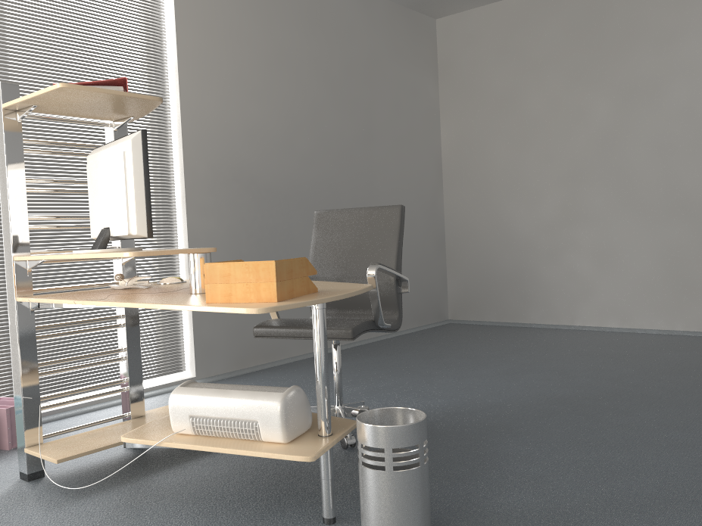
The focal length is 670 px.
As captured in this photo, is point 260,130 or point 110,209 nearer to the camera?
point 110,209

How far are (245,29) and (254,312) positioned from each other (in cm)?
347

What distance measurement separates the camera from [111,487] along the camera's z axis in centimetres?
254

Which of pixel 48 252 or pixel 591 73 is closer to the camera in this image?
pixel 48 252

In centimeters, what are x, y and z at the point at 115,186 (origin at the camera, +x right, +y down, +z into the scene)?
(-84, -27, 240)

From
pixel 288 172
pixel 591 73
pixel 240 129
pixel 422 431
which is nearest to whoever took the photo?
pixel 422 431

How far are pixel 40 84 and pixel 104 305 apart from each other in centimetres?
203

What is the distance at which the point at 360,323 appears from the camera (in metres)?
2.78

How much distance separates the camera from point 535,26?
595 cm

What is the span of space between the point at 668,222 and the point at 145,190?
4431mm

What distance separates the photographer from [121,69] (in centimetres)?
402

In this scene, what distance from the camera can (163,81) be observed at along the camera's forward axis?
4.24 meters

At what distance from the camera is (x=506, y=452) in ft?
8.93

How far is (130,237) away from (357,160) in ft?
11.2

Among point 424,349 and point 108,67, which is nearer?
point 108,67

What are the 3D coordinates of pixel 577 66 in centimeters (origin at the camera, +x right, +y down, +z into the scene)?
(193, -168, 573)

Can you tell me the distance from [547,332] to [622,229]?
1.06 m

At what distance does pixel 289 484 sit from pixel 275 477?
100 millimetres

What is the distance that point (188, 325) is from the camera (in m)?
4.34

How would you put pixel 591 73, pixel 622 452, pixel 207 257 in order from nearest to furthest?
pixel 207 257, pixel 622 452, pixel 591 73

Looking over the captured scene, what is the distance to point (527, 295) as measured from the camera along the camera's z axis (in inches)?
242

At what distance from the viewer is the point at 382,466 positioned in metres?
2.09

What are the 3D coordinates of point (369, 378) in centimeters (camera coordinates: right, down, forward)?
(11, 73, 425)
